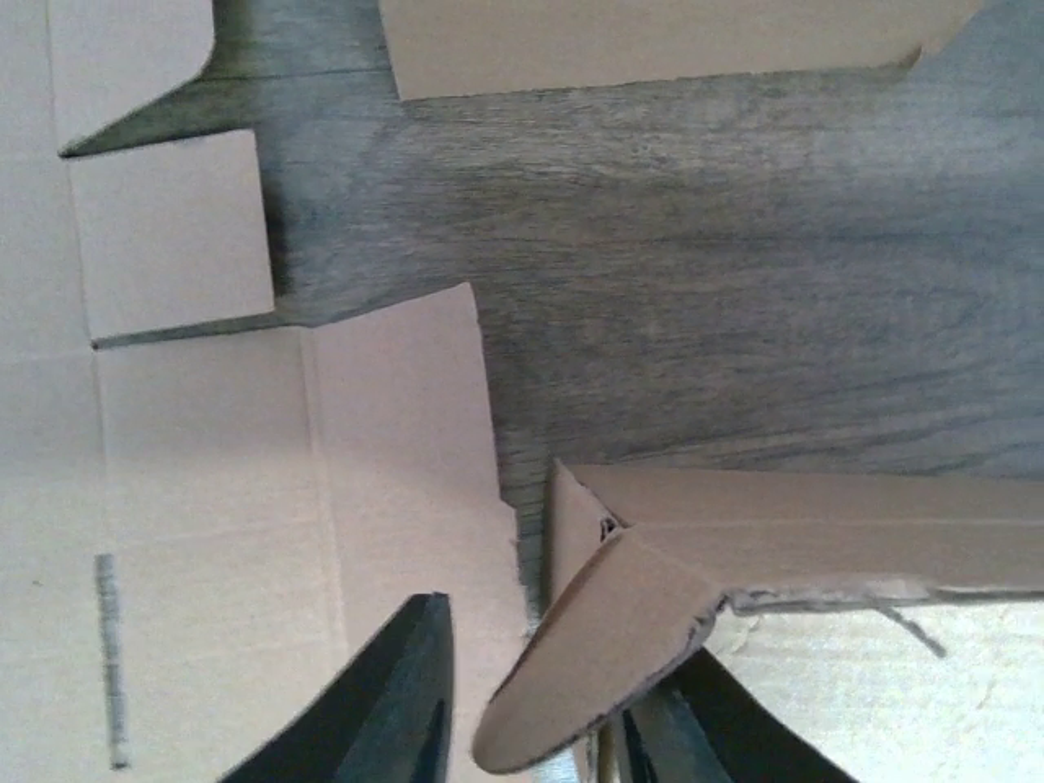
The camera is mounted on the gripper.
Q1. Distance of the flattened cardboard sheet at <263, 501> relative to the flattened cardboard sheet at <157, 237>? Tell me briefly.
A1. About 8.5 centimeters.

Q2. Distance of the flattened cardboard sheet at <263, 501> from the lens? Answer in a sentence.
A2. That's 18.8 centimeters.

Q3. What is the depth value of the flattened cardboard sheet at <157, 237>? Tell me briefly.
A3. Roughly 19.0 centimeters from the viewpoint.

